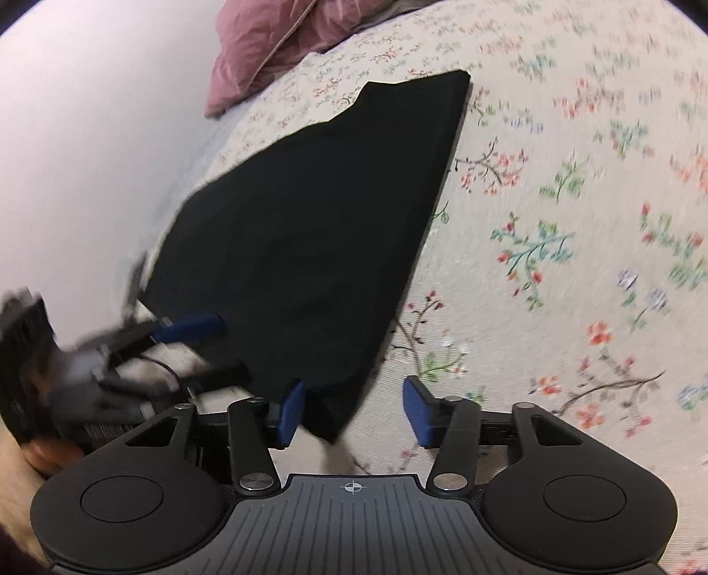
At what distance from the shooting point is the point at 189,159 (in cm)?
82.9

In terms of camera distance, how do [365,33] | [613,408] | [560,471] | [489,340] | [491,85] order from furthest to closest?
[365,33] > [491,85] > [489,340] > [613,408] > [560,471]

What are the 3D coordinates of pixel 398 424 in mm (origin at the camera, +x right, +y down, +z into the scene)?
(18, 55, 149)

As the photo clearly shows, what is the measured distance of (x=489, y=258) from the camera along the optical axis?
0.154 metres

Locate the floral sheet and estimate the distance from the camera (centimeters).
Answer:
(575,221), 13.3 centimeters

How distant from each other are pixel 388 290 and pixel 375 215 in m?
0.060

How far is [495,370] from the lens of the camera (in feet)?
0.419

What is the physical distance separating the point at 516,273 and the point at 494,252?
0.70 inches

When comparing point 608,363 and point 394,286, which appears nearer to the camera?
point 608,363

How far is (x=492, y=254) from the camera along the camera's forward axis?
153 millimetres

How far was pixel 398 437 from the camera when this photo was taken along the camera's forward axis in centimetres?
14.6

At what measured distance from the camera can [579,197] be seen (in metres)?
0.137

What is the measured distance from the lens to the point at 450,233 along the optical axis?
17.5 centimetres

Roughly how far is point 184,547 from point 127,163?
1199 millimetres

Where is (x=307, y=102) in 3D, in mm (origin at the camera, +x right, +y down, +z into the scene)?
(-84, -334, 454)

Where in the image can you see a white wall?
[89,133]

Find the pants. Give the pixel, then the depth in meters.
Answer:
(310,221), 0.245 meters

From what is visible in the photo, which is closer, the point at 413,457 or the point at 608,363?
the point at 608,363

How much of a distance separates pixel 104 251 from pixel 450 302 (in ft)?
3.560

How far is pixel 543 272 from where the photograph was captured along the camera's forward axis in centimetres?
13.3
